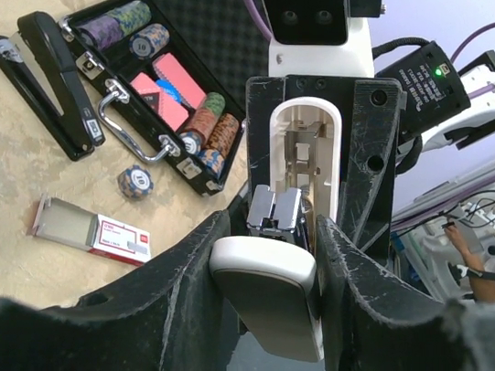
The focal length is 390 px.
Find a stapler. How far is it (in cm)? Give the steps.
Location: (32, 56)
Opposite edges: (28, 104), (76, 71)
Size in pixels = √((76 - 28)² + (104 - 71)²) = 58 px
True size ≈ 6.1 cm
Distance from the camera = focal length · true size / size in pixels = 390 · 6.1 / 58 = 41.0 cm
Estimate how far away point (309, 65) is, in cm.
21.8
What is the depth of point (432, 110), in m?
0.292
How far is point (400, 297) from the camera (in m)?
0.073
